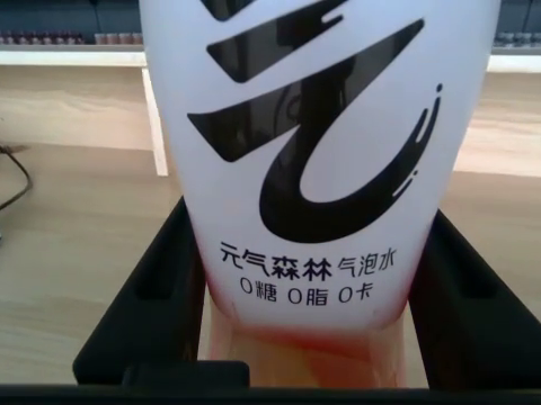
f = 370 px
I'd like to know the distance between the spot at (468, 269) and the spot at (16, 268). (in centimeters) Roughly 39.3 cm.
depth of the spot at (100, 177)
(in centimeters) Roughly 53.4 cm.
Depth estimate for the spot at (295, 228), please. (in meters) Roughly 0.070 m.
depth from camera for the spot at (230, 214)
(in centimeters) Roughly 7.2 cm.
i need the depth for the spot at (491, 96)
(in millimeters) Roughly 469 mm.
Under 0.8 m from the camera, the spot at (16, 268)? Yes.
